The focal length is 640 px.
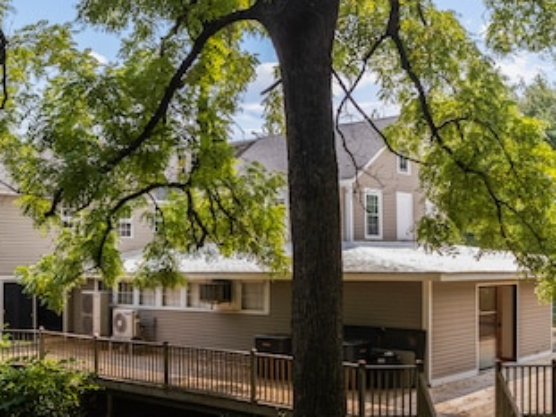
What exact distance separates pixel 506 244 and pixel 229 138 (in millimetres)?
5002

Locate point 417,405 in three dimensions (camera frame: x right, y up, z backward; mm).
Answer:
(2004, -2899, -9708)

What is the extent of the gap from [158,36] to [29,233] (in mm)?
11306

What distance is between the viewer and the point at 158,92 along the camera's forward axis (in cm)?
933

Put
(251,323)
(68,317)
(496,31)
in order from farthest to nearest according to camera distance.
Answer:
(68,317) > (251,323) > (496,31)

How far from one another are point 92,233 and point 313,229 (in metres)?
4.98

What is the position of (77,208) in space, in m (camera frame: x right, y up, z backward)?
(-2.95, 0.01, -9.14)

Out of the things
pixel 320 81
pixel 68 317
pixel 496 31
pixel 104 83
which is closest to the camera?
pixel 320 81

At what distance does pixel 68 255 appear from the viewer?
11.3m

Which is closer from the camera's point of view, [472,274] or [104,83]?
[104,83]

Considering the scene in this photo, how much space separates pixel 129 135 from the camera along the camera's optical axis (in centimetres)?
925

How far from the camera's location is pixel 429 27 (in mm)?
11894

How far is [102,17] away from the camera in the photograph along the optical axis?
8.50m

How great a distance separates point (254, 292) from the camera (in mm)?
15033

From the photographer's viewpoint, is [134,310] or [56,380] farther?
[134,310]

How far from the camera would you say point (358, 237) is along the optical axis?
1953cm

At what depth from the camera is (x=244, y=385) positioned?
11.7m

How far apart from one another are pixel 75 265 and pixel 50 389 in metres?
2.48

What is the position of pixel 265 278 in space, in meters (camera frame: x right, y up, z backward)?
(-0.30, -1.52, -13.96)

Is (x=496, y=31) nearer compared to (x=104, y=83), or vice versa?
(x=104, y=83)

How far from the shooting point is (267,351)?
14171 millimetres

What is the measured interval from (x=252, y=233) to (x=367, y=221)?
842cm

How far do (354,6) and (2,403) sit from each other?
373 inches
